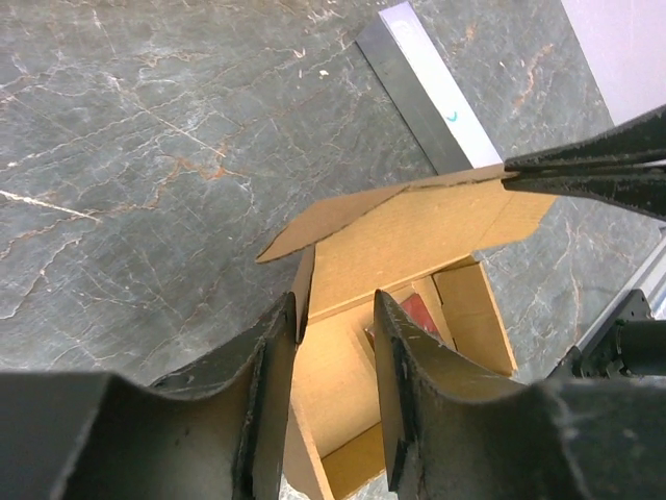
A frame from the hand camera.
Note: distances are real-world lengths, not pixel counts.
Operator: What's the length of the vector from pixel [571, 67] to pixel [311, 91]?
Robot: about 46.3 centimeters
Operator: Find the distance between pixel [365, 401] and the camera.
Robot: about 29.3 centimeters
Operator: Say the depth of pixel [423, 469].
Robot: about 6.9 centimeters
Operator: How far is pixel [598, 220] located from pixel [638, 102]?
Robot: about 23.6 centimeters
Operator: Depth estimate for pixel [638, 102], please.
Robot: about 62.1 centimeters
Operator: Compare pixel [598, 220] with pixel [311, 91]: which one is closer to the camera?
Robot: pixel [311, 91]
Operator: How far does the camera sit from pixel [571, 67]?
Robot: about 58.7 centimeters
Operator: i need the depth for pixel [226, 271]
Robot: about 26.5 centimeters
